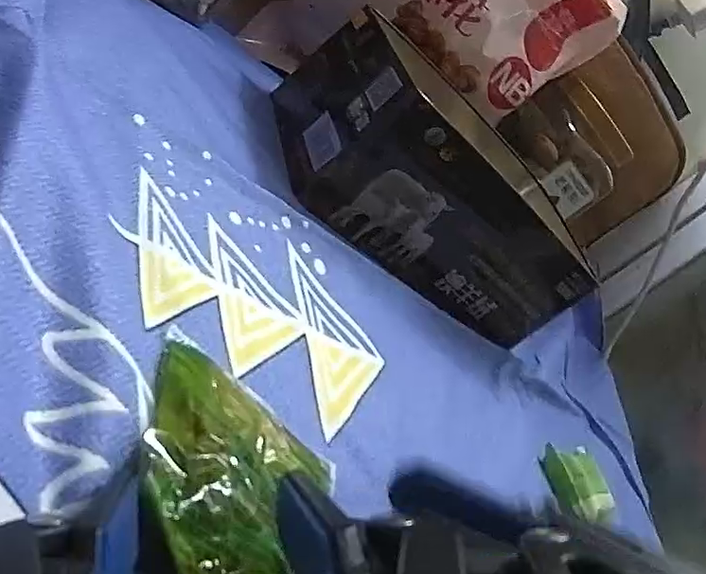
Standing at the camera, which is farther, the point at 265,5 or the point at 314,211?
the point at 265,5

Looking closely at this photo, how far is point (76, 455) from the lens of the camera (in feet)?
0.50

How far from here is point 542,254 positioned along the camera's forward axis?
41.4 cm

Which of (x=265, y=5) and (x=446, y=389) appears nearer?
(x=446, y=389)

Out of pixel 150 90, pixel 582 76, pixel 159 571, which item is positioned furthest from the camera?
pixel 582 76

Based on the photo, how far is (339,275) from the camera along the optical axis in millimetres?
331

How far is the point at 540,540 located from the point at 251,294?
7.13 inches

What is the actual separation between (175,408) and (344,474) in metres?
0.09

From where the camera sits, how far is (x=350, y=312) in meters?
0.32

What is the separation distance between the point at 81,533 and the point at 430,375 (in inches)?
10.58

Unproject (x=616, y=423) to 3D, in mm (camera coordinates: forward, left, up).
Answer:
(652, -263, -129)

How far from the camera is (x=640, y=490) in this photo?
0.60 metres

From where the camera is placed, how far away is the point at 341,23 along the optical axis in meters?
0.47

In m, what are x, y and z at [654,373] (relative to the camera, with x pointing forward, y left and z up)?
(0.772, -0.358, -0.095)

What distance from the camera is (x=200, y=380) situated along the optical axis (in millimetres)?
195

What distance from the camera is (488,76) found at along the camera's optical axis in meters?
0.51

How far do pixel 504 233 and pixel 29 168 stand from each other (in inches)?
10.91

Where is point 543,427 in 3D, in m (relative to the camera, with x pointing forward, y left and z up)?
(0.464, -0.132, -0.093)

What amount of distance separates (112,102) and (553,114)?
0.42 meters

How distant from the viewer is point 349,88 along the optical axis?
1.218 feet

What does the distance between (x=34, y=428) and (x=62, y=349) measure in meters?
0.03

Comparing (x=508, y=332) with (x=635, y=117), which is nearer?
(x=508, y=332)

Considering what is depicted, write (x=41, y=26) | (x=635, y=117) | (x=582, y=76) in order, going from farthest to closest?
(x=635, y=117)
(x=582, y=76)
(x=41, y=26)
